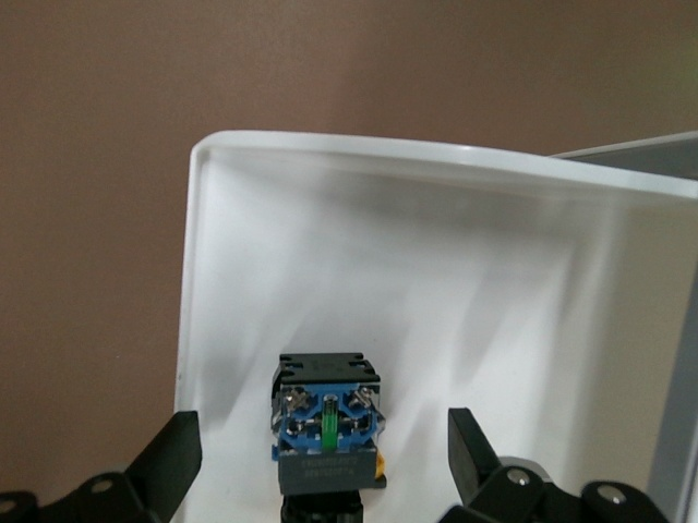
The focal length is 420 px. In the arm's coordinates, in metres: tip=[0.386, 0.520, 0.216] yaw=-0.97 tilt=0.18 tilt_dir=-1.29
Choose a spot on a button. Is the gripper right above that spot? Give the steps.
Button: at (325, 462)
Spot straight below the gripper: (323, 416)
Error right in the image ≈ -0.003 m
Error up in the image ≈ -0.001 m
Image right, in the arm's axes = (cos(yaw), sin(yaw)) = (cos(-0.97), sin(-0.97)) = (0.565, -0.825)
Image up, in the arm's axes = (-sin(yaw), cos(yaw)) = (0.825, 0.565)
Move = error right * image right + error up * image up = -0.003 * (0.565, -0.825) + (-0.001) * (0.825, 0.565) = (-0.003, 0.002) m
New position = tip + move = (0.386, 0.520) + (-0.003, 0.002) = (0.383, 0.522) m
Length of the move = sqrt((-0.003)^2 + 0.002^2) = 0.004 m
Lined up (within 0.02 m)? 0.004 < 0.02, so yes
